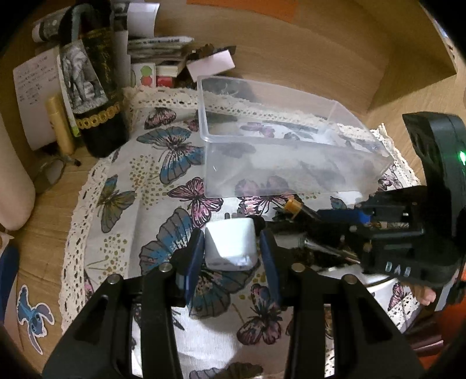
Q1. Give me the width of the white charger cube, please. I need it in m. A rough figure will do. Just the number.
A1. 0.03

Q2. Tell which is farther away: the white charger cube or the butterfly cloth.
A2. butterfly cloth

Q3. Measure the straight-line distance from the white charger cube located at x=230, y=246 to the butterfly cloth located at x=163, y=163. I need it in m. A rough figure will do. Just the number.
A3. 0.13

